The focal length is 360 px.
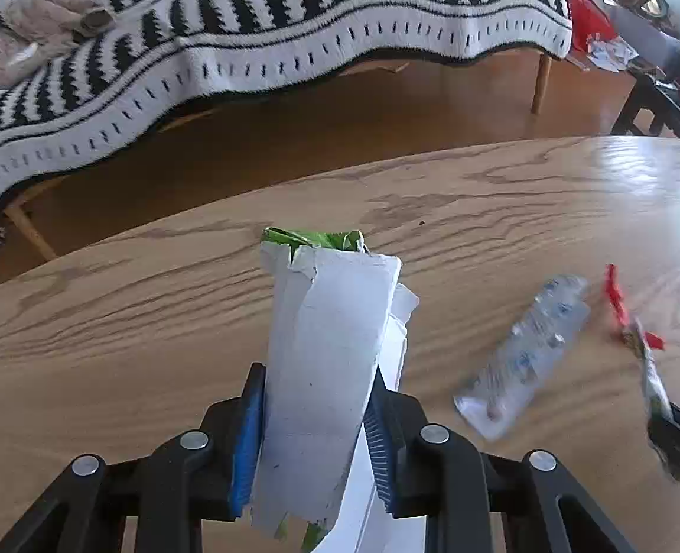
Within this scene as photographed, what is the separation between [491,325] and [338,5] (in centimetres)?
66.5

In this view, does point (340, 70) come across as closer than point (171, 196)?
Yes

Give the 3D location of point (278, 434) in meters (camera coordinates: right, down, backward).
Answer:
(-0.017, 0.046, -0.097)

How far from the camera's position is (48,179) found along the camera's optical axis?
571 mm

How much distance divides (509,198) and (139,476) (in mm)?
291

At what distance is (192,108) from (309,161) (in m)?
0.422

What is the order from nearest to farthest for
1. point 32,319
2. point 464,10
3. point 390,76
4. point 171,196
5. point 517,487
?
point 517,487, point 32,319, point 464,10, point 171,196, point 390,76

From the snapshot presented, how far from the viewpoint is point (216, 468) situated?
2.67 inches

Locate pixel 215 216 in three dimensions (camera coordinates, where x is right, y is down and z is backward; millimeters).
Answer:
(-96, -47, -269)

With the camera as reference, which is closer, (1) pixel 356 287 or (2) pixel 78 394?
(1) pixel 356 287

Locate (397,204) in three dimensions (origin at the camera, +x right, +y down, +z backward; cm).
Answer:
(4.3, -5.3, -26.5)

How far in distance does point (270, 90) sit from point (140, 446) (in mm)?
670

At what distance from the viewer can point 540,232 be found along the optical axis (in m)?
0.246

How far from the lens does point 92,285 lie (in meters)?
0.244

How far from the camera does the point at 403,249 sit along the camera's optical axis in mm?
244

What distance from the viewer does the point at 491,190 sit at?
0.269 metres

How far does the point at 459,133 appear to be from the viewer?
1.027 meters

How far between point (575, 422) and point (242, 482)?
0.200m

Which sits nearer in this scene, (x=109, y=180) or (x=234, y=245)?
(x=234, y=245)

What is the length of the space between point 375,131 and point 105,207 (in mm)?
878

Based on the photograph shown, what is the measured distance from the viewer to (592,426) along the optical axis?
171 millimetres

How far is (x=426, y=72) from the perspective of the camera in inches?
48.40

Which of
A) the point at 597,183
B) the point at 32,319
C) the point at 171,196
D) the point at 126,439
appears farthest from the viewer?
the point at 171,196
